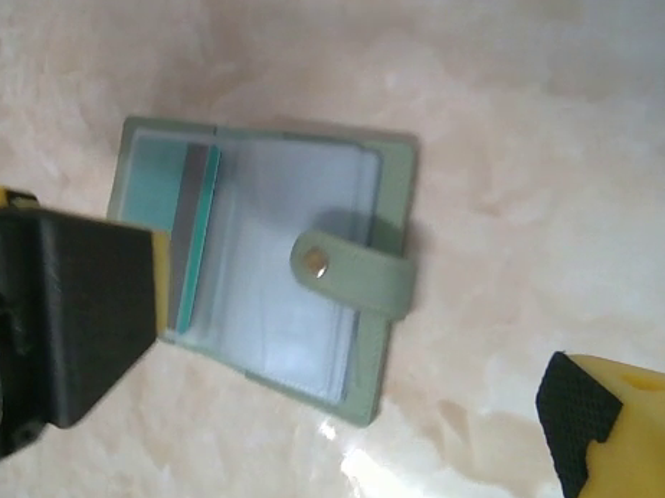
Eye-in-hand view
Prompt: If the teal card at (153,187) stays put, which way does the card holder at (393,197) go to reach it, right or left?
[A] right
[B] left
Response: B

Prompt: Would the gripper fingertips overshoot the card holder at (393,197) given a forward move of 10in?
[A] No
[B] Yes
Response: B

